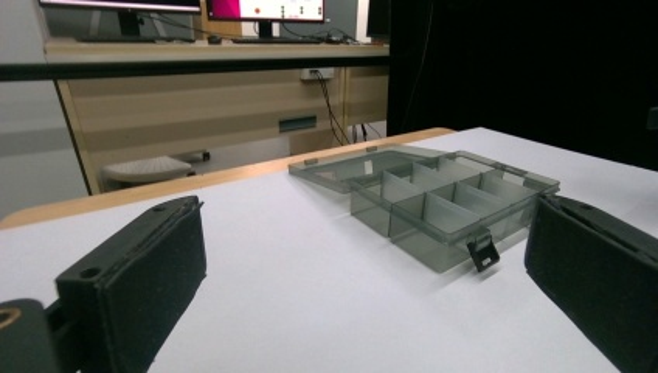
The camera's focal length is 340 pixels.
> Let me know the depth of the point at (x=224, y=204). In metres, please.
Its depth is about 0.383 metres.
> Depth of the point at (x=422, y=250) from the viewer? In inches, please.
That's 11.3 inches.
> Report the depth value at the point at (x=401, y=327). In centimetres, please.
Somewhere near 22.6 centimetres.
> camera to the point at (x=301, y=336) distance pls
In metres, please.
Maybe 0.217 metres.
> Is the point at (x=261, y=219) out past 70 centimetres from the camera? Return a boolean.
False
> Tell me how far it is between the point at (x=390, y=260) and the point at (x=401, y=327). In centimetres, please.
7.5 centimetres or so.
